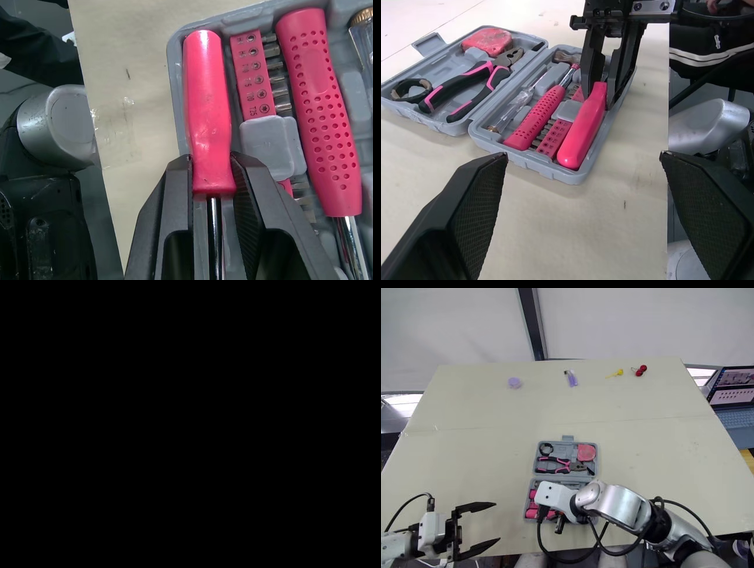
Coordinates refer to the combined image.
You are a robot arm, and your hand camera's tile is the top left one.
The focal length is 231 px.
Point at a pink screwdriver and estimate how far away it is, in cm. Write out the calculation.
Location: (204, 106)
Endpoints: (190, 156), (229, 153)
Span in pixels = √((229 − 190)² + (156 − 153)²) = 39 px
Physical span ≈ 1.6 cm
Depth = focal length × physical span ÷ span in pixels = 231 × 1.6 ÷ 39 = 9.5 cm
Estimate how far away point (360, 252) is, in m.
0.10
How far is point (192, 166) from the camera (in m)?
0.09
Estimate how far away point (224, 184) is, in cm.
8.4
